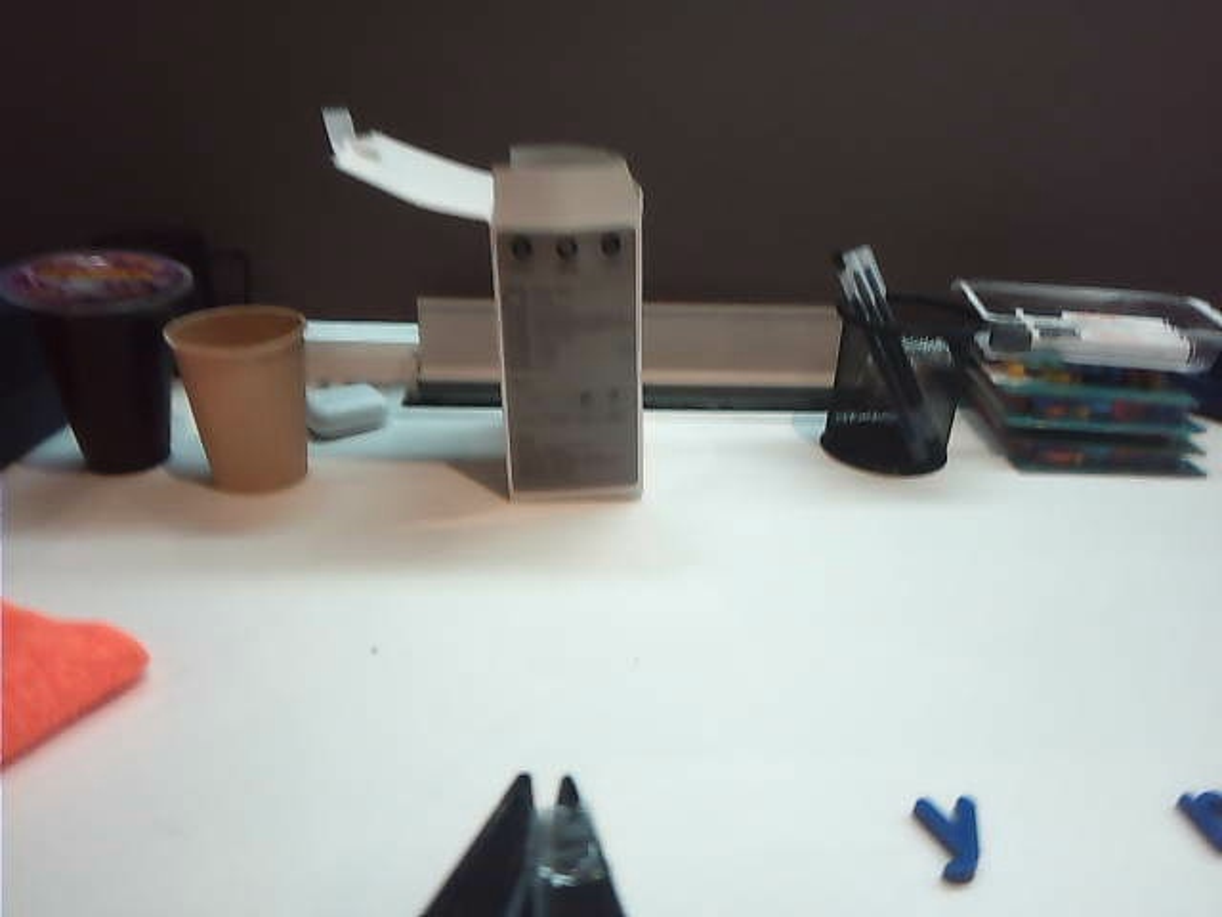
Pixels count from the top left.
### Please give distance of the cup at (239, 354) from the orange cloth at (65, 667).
18.4 cm

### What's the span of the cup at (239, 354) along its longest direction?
11.2 cm

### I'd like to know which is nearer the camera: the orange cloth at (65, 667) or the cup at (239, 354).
The orange cloth

